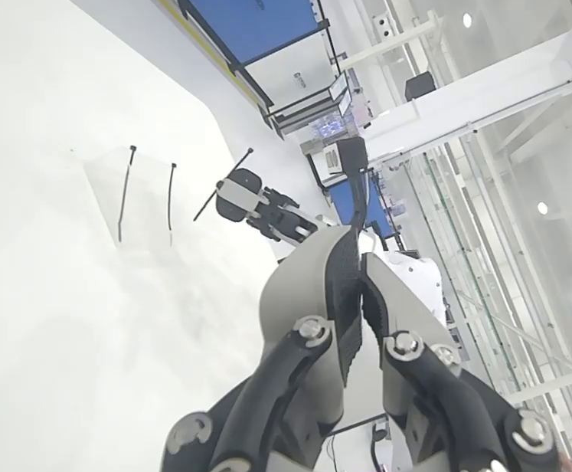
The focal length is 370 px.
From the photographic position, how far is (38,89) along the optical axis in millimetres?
378

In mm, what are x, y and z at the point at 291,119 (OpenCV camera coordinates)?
(76, -1220, 3789)

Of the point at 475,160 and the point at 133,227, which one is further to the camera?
the point at 475,160

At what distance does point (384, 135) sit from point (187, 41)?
154.2cm

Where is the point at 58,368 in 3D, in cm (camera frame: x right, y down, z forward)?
(-15.8, 9.5, 27.7)

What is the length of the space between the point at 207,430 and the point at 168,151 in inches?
20.77

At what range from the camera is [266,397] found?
75mm

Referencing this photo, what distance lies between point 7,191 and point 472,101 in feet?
9.632

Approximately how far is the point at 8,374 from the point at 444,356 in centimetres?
27.5

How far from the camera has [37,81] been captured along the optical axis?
37.9 cm

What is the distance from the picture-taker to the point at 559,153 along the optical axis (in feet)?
10.294

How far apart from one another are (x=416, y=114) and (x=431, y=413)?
300.1 centimetres

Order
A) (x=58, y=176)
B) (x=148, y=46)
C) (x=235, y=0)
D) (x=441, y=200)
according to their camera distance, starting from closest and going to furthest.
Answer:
1. (x=58, y=176)
2. (x=148, y=46)
3. (x=235, y=0)
4. (x=441, y=200)

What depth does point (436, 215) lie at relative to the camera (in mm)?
4739

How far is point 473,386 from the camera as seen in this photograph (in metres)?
0.070

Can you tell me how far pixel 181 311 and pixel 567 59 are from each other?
3.114m

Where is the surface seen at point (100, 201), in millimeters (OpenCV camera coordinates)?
(-180, -34, 390)

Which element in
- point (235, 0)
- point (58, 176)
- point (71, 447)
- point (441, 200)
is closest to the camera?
point (71, 447)

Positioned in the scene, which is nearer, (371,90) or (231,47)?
(231,47)

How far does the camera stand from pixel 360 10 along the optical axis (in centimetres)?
439.6

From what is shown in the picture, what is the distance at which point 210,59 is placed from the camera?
272.4cm

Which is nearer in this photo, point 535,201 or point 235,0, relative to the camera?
point 235,0

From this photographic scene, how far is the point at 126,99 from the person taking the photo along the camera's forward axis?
50.8 centimetres
